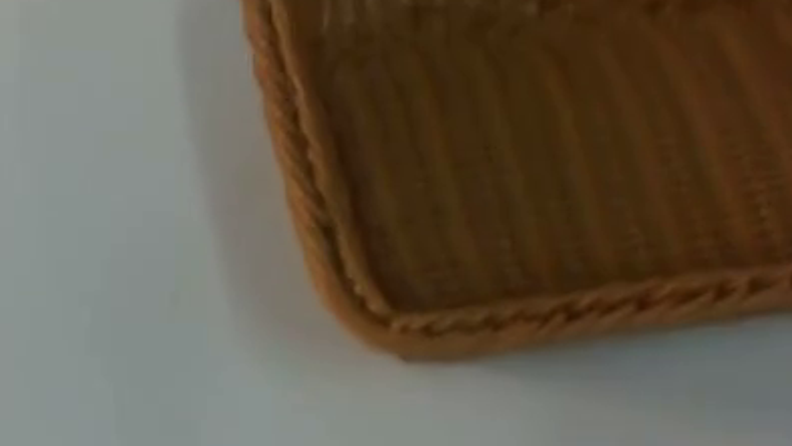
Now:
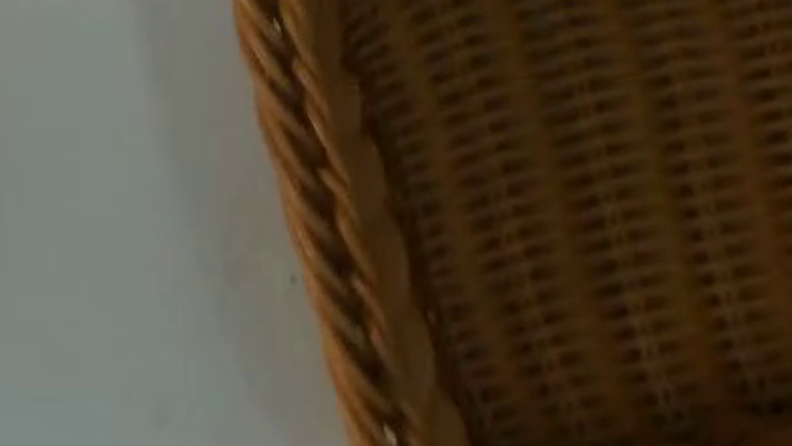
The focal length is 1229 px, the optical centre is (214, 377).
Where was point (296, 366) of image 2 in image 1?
[268, 277]
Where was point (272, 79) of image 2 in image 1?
[265, 53]
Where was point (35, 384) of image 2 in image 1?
[82, 276]
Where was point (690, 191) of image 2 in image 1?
[543, 183]
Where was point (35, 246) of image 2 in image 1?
[92, 191]
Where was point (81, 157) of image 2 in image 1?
[129, 142]
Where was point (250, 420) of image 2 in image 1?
[232, 308]
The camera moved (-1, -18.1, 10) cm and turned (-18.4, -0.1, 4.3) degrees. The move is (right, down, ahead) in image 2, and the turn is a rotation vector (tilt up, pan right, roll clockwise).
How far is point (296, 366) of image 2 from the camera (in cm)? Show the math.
Same point in image 1: (268, 277)
Lens distortion: small
Corrected for the turn = (268, 277) rotated by (18.4, 0.1, -4.3) degrees = (251, -150)
Shift in y = -150 - 366 = -516 px
Pixels from centre = -150 - 377 = -527 px
Depth = (focal length · move down - pixels from centre · move ahead) / shift = (1229 · (-18.1) - (-527) · 10) / (-516) = (-22244.9 - (-5270)) / (-516) = -16974.9 / (-516) = 32.9 cm
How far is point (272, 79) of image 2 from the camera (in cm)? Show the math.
Same point in image 1: (265, 53)
Lens distortion: small
Corrected for the turn = (265, 53) rotated by (18.4, 0.1, -4.3) degrees = (231, -430)
Shift in y = -430 - 79 = -509 px
Pixels from centre = -430 - 377 = -807 px
Depth = (focal length · move down - pixels from centre · move ahead) / shift = (1229 · (-18.1) - (-807) · 10) / (-509) = (-22244.9 - (-8070)) / (-509) = -14174.9 / (-509) = 27.8 cm
